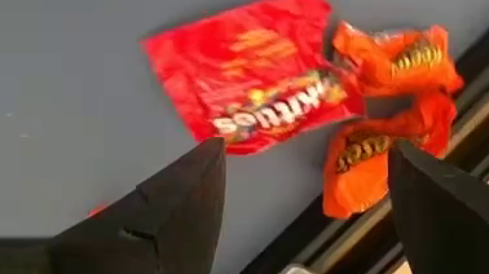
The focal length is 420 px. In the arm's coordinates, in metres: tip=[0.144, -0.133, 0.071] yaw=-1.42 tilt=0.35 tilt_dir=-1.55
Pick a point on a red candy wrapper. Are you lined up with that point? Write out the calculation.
Red candy wrapper: at (256, 88)
Where the gripper would land: (240, 65)
Gap right in the image ≈ 0.007 m
Gap up in the image ≈ -0.010 m
Image right, in the arm's axes = (cos(yaw), sin(yaw)) = (cos(-1.42), sin(-1.42)) = (0.150, -0.989)
Image up, in the arm's axes = (-sin(yaw), cos(yaw)) = (0.989, 0.150)
Move = gap right · image right + gap up · image up = 0.007 · (0.150, -0.989) + (-0.010) · (0.989, 0.150) = (-0.009, -0.008) m
Target = tip + move = (0.144, -0.133) + (-0.009, -0.008) = (0.135, -0.141) m
Length of the move = √((-0.009)² + (-0.008)²) = 0.012 m
Lined up (within 0.02 m)? 0.012 < 0.02, so yes
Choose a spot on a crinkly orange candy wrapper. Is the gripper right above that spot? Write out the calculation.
Crinkly orange candy wrapper: at (362, 142)
Where the gripper would land: (240, 65)
Gap right in the image ≈ 0.057 m
Gap up in the image ≈ -0.044 m
Image right, in the arm's axes = (cos(yaw), sin(yaw)) = (cos(-1.42), sin(-1.42)) = (0.150, -0.989)
Image up, in the arm's axes = (-sin(yaw), cos(yaw)) = (0.989, 0.150)
Move = gap right · image right + gap up · image up = 0.057 · (0.150, -0.989) + (-0.044) · (0.989, 0.150) = (-0.035, -0.063) m
Target = tip + move = (0.144, -0.133) + (-0.035, -0.063) = (0.109, -0.196) m
Length of the move = √((-0.035)² + (-0.063)²) = 0.072 m
Lined up (within 0.02 m)? 0.072 ≥ 0.02, so no
